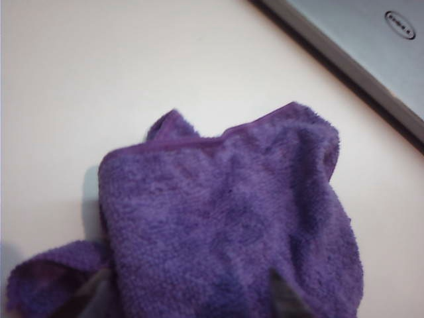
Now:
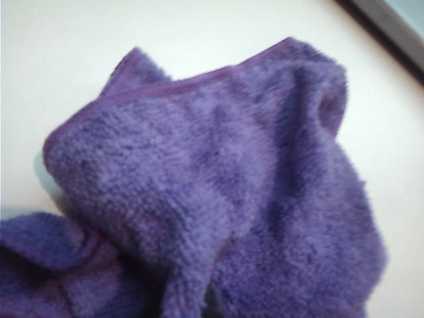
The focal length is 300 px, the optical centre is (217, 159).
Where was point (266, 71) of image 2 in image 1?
[274, 127]
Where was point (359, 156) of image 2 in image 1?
[351, 194]
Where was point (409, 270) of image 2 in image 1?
[397, 293]
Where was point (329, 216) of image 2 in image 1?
[329, 249]
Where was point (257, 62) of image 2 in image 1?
[267, 120]
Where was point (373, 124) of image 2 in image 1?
[362, 166]
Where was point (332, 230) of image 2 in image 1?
[331, 260]
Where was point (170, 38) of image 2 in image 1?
[195, 98]
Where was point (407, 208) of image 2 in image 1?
[394, 238]
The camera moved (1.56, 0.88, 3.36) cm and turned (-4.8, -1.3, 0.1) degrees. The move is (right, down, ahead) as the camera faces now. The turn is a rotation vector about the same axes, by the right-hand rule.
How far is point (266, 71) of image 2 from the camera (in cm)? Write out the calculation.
Same point in image 1: (274, 127)
Lens distortion: small
Corrected for the turn = (274, 127) rotated by (4.8, 1.3, -0.1) degrees = (282, 101)
Disparity in y = 101 - 71 = 30 px
Pixels from centre = 101 - 159 = -58 px
Depth = (focal length * move down - pixels from centre * move ahead) / disparity = (300 * 0.88 - (-58) * 3.36) / 30 = (264 - (-194.88)) / 30 = 458.88 / 30 = 15.3 cm
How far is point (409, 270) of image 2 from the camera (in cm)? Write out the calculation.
Same point in image 1: (397, 293)
Lens distortion: small
Corrected for the turn = (397, 293) rotated by (4.8, 1.3, -0.1) degrees = (400, 265)
Disparity in x = 400 - 409 = -9 px, too small to triangulate
Depth by eye: about 17.2 cm
